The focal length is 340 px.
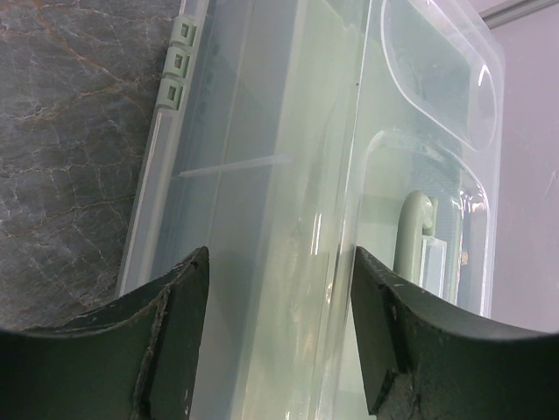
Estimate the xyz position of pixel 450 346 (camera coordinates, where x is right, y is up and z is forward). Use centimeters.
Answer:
(2.9, -2.3, 5.7)

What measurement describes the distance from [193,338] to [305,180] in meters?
0.079

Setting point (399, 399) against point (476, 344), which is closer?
point (476, 344)

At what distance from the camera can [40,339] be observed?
0.044 meters

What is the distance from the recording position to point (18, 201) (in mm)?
242

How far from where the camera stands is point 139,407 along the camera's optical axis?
0.247ft

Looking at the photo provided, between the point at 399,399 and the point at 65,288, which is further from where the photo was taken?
the point at 65,288

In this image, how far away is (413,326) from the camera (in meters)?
0.074

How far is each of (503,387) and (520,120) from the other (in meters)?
0.730

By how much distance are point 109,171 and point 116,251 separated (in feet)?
0.214

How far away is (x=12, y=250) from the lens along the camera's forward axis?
0.240 m

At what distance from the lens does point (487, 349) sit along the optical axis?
1.85 inches

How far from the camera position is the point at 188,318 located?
0.361 ft

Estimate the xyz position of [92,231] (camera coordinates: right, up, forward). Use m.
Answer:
(-0.147, -0.017, 0.270)

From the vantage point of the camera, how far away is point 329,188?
159 millimetres

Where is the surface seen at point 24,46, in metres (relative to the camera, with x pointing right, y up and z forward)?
(-0.183, 0.117, 0.247)

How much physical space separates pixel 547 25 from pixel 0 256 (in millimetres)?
801

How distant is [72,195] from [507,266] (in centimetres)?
76.1

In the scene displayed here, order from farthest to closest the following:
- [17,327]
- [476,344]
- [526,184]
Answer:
1. [526,184]
2. [17,327]
3. [476,344]

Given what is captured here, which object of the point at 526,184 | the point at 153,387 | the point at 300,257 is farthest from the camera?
the point at 526,184

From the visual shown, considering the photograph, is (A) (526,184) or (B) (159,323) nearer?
(B) (159,323)

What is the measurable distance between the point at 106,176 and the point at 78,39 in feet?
0.352

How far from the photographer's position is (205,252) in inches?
5.43
